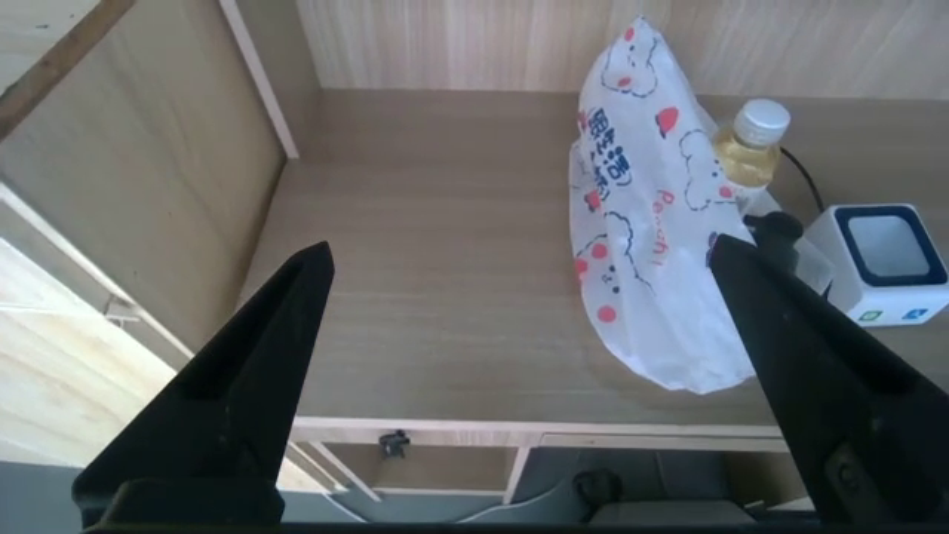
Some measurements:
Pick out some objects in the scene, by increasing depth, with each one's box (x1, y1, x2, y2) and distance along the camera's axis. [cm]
plastic bottle: [713, 99, 790, 214], 41.8 cm
white printed plastic bag: [569, 18, 753, 393], 43.8 cm
white electronic cube device: [804, 205, 949, 326], 46.1 cm

